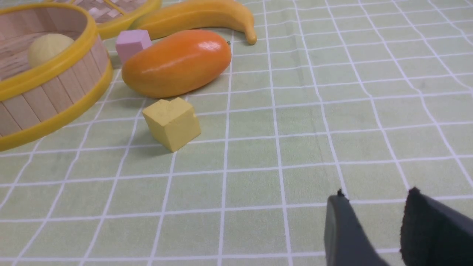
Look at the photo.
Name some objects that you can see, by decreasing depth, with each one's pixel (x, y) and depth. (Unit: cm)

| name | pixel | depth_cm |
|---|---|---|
| yellow round tray | [110, 29] | 50.6 |
| yellow banana | [168, 20] | 48.3 |
| pink cube | [128, 43] | 41.8 |
| beige ball | [45, 47] | 37.2 |
| orange papaya | [184, 61] | 36.1 |
| round wooden basket | [36, 102] | 33.7 |
| yellow cube | [174, 123] | 30.6 |

